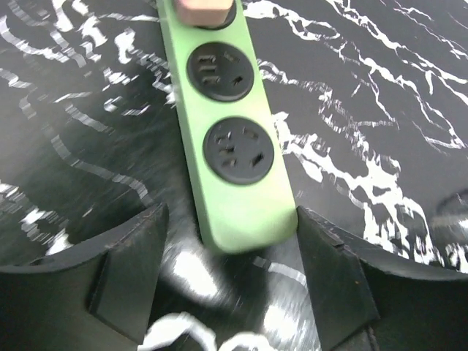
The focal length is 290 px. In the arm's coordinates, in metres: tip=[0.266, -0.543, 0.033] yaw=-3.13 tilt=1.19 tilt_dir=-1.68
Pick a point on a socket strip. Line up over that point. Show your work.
Socket strip: pixel (243, 219)
Spot straight below the gripper: (231, 215)
Offset right in the image ≈ 0.003 m
Offset up in the image ≈ -0.004 m
Image right, in the arm's axes = (cos(yaw), sin(yaw)) = (cos(-3.13), sin(-3.13)) = (-1.000, -0.012)
Image up, in the arm's axes = (-sin(yaw), cos(yaw)) = (0.012, -1.000)
Move = offset right × image right + offset up × image up = 0.003 × (-1.000, -0.012) + (-0.004) × (0.012, -1.000) = (-0.003, 0.004) m
Target = tip + move = (0.266, -0.543) + (-0.003, 0.004) = (0.263, -0.539) m
Distance to move = √((-0.003)² + 0.004²) = 0.005 m
Lined up to begin with (within 0.02 m)? 0.005 < 0.02, so yes
